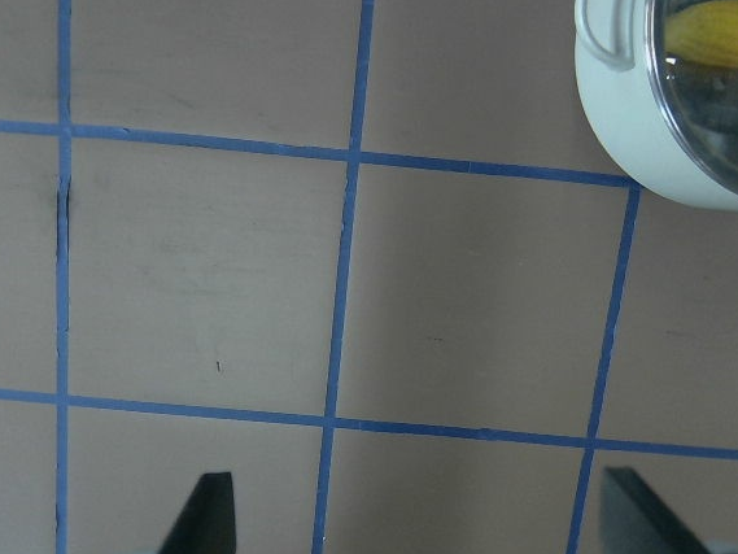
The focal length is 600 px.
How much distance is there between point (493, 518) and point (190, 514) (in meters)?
0.50

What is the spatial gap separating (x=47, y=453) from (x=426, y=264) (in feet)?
1.26

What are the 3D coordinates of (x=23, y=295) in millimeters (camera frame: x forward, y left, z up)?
(518, 299, -16)

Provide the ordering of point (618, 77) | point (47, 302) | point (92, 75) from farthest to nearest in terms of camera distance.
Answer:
point (47, 302)
point (92, 75)
point (618, 77)

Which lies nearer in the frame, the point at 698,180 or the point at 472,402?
the point at 698,180

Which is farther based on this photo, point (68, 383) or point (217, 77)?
point (68, 383)

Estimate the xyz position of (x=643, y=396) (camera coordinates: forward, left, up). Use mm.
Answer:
(544, -248, -108)

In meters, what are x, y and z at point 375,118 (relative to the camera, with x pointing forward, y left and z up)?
(0.492, -0.005, 0.131)

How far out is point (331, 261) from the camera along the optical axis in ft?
1.69

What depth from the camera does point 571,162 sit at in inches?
19.74

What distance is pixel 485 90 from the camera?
48.9 cm

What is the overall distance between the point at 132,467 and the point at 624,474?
513 mm

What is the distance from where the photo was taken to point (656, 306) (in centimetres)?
52.7

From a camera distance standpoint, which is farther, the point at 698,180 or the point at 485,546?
the point at 485,546

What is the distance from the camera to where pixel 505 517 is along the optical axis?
566mm

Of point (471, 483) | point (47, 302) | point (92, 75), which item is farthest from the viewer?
point (471, 483)

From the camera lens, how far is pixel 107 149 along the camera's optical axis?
494 millimetres

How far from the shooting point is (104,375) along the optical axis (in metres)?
0.53

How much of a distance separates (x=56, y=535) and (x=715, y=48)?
683 millimetres

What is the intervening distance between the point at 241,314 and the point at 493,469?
269 mm

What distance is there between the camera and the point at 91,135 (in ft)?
1.61

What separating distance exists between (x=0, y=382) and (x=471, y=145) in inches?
18.18

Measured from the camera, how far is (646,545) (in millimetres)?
122
